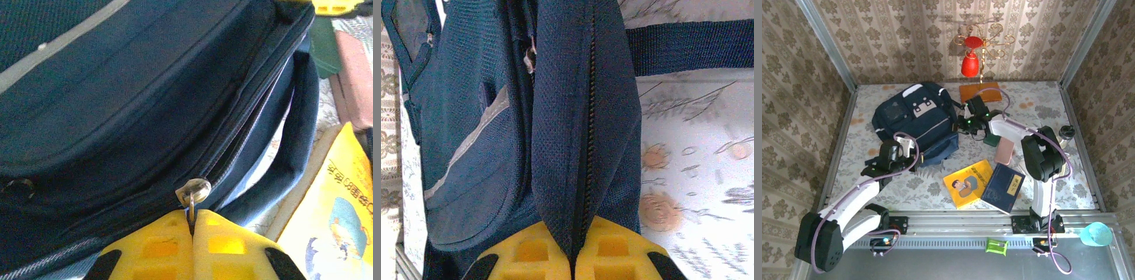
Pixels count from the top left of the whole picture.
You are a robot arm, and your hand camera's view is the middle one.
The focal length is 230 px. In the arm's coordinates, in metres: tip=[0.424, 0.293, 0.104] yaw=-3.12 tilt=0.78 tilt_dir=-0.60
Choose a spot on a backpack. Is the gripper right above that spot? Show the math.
Backpack: pixel (579, 117)
Where the gripper would land: (601, 211)
Error right in the picture ≈ 0.016 m, after correcting for the viewing angle (in raw pixels, the point is left of the landing spot)
Error up in the picture ≈ 0.043 m
Picture right, in the arm's axes = (cos(yaw), sin(yaw)) = (cos(-3.12), sin(-3.12)) = (-1.000, -0.022)
Picture up, in the arm's axes = (-sin(yaw), cos(yaw)) = (0.022, -1.000)
Move = error right × picture right + error up × picture up = 0.016 × (-1.000, -0.022) + 0.043 × (0.022, -1.000) = (-0.015, -0.043) m
Goal = tip + move = (0.424, 0.293) + (-0.015, -0.043) = (0.409, 0.250) m
Length of the move = √((-0.015)² + (-0.043)²) = 0.046 m
Lined up (within 0.02 m)? 0.046 ≥ 0.02, so no
